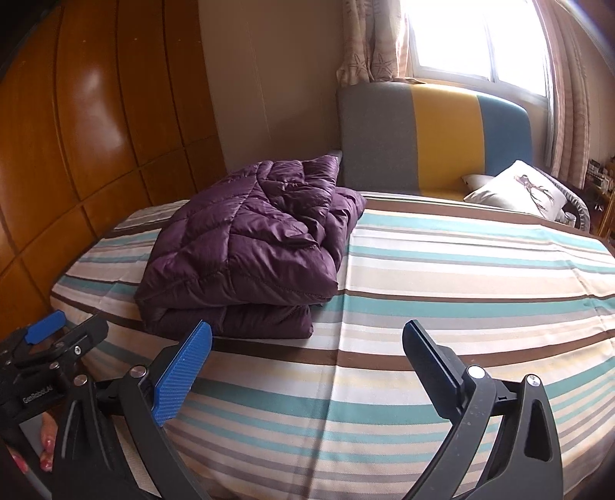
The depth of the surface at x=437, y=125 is 87.0 centimetres.
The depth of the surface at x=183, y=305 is 21.7 centimetres.
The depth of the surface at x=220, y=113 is 138.0 centimetres.
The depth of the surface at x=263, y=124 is 137.3 centimetres.
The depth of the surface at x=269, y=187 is 28.5 centimetres.
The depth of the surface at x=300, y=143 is 139.6 centimetres.
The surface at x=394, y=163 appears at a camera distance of 100.4 centimetres.
